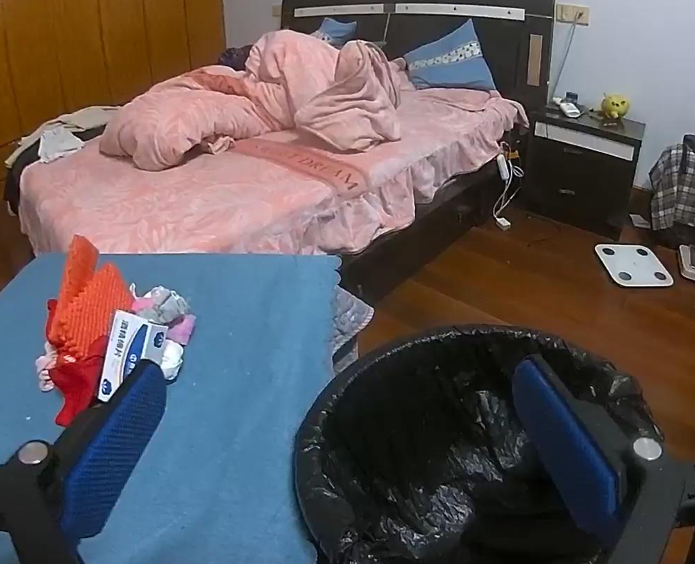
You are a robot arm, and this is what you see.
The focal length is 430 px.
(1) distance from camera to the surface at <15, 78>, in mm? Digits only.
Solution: 2115
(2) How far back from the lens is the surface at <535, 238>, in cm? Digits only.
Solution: 168.1
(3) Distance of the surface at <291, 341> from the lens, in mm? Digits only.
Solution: 517
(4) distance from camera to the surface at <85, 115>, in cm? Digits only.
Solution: 167.7
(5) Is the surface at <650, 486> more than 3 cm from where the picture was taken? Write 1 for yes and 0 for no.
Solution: 1
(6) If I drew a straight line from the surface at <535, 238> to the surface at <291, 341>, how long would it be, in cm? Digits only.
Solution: 146.4
